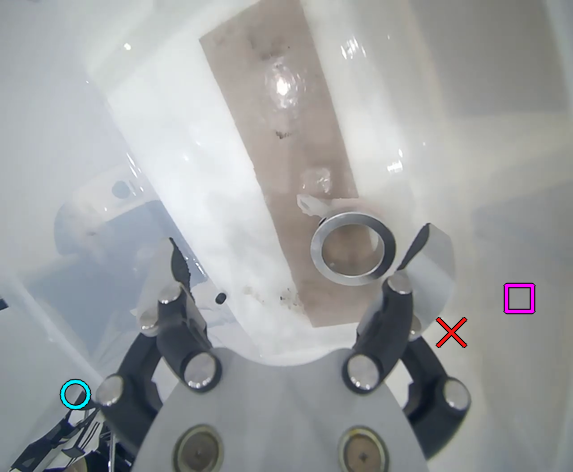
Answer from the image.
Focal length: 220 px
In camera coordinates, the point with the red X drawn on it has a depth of 0.155 meters.
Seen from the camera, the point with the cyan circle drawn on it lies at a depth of 0.326 meters.
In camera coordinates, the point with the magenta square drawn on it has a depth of 0.134 meters.
